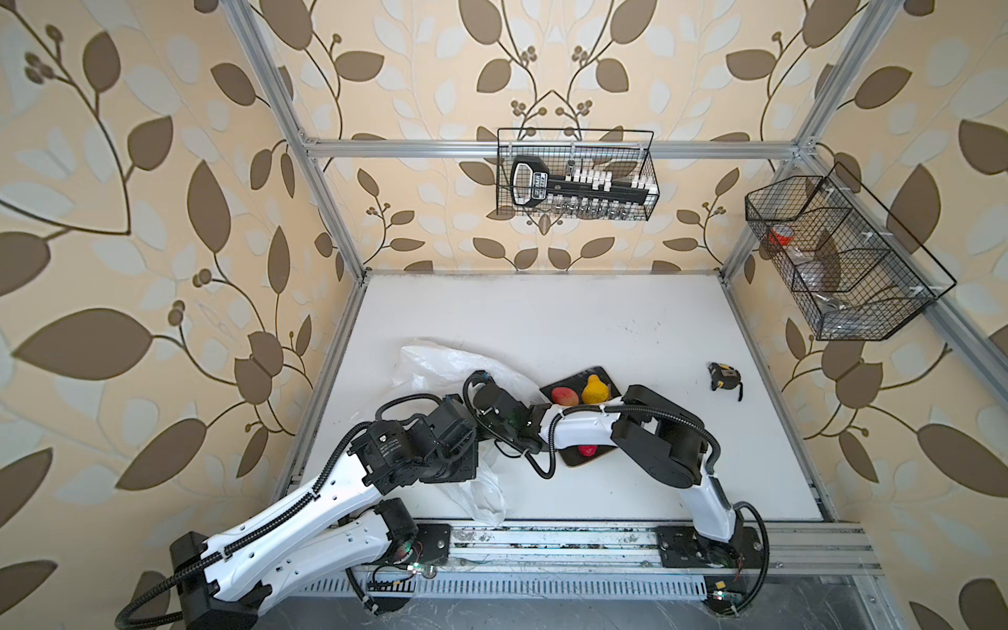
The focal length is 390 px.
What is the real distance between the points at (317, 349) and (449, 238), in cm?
48.4
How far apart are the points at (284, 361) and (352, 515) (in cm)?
44.5
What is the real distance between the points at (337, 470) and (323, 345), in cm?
67.4
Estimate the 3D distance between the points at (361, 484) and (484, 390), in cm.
30.9
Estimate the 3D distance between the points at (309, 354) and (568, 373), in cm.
66.6
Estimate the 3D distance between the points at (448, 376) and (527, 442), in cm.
28.4
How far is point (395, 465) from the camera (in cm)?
48.4
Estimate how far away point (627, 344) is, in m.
1.086
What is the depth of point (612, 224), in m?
1.130
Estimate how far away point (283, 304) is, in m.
0.885
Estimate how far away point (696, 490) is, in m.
0.538
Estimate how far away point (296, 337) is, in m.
0.949
